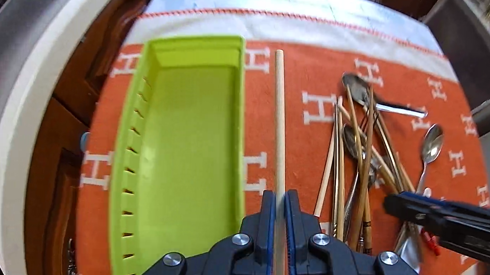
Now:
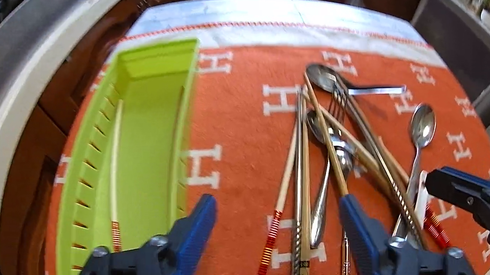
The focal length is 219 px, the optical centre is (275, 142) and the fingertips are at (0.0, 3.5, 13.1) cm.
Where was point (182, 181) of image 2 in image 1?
[232, 188]
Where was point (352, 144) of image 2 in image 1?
[376, 159]
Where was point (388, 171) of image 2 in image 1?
[401, 184]
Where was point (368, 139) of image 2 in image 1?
[388, 155]
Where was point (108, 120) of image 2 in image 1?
[142, 118]
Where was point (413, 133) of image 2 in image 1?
[424, 151]
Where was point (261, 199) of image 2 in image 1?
[303, 205]
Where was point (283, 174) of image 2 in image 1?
[321, 183]
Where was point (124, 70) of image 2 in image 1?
[155, 59]
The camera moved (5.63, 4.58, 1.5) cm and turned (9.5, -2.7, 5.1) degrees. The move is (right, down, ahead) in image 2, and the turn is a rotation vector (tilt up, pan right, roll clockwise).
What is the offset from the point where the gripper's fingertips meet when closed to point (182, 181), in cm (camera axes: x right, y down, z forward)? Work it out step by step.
In image 1: (232, 188)
Lens distortion: too large to triangulate
Depth by eye ≈ 16.4 cm
Right of the camera ≈ -7.5 cm
Down from the camera ≈ 3.2 cm
From the fingertips = (right, down, depth) - fingertips = (-7.5, 3.2, 16.4) - (0.0, 3.5, 13.1) = (-7.5, -0.3, 3.3) cm
Would the fingertips close on that exact spot? no
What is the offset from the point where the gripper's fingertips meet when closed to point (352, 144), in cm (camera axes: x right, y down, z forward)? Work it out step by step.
In image 1: (376, 159)
Lens distortion: small
Corrected for the turn = (376, 159) rotated by (-9.5, 2.7, -5.1) degrees = (394, 187)
Shift in y = 187 - 144 = 43 px
Pixels from centre = 187 - 142 = 45 px
Depth = (focal length × move down - pixels from centre × move ahead) / shift = (219 × 4.58 - 45 × 1.5) / 43 = (1003.02 - 67.5) / 43 = 935.52 / 43 = 21.8 cm
Right of the camera ≈ 8.0 cm
Down from the camera ≈ 0.2 cm
From the fingertips = (right, down, depth) - fingertips = (8.0, 0.2, 21.8) - (0.0, 3.5, 13.1) = (8.0, -3.3, 8.7) cm
Would the fingertips close on that exact spot? no
